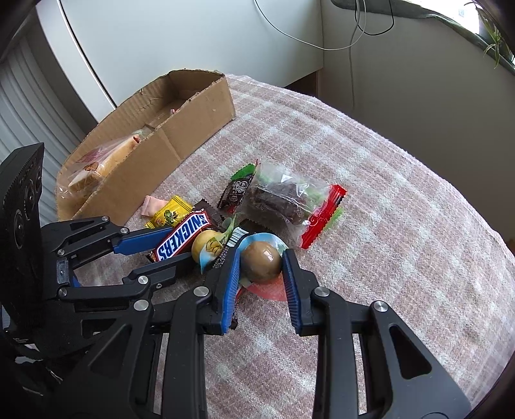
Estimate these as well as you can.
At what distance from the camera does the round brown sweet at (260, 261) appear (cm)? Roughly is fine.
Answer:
11
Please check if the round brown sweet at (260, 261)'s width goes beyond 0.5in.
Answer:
Yes
